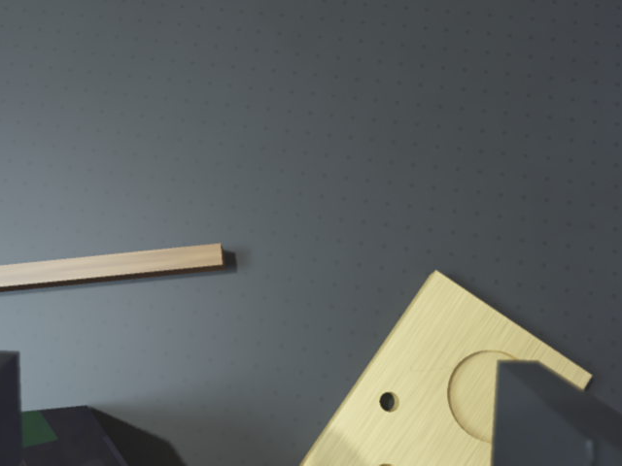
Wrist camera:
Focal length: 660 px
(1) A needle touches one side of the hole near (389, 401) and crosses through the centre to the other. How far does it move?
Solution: approx. 0.8 cm
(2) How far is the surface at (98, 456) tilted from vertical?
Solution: approx. 0°
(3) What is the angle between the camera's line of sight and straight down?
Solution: approx. 13°
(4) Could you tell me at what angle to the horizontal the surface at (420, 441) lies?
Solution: approx. 0°
